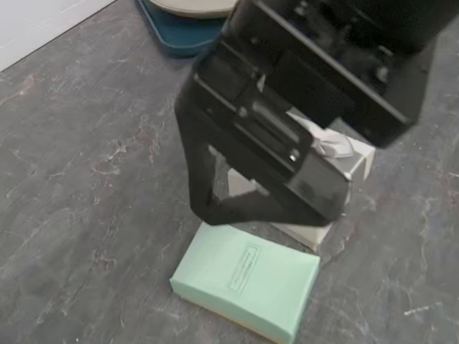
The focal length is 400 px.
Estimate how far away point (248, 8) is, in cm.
12.3
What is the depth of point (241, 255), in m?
0.252
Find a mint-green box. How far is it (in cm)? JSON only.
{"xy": [242, 277], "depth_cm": 24.4}
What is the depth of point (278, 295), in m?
0.234
